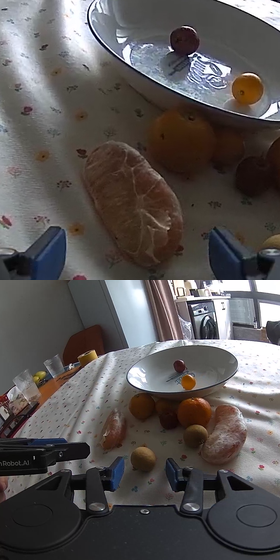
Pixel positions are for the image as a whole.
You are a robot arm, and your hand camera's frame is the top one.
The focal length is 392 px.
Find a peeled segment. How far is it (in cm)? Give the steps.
Pixel: (133, 204)
Edge pixels: (102, 223), (167, 183)
Size in the image = √((167 - 102)² + (223 - 183)²) = 76 px
True size ≈ 3.8 cm
Depth = focal length · true size / size in the image = 392 · 3.8 / 76 = 19.6 cm
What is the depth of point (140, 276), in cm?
17.6
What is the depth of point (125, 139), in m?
0.24
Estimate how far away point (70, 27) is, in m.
0.33
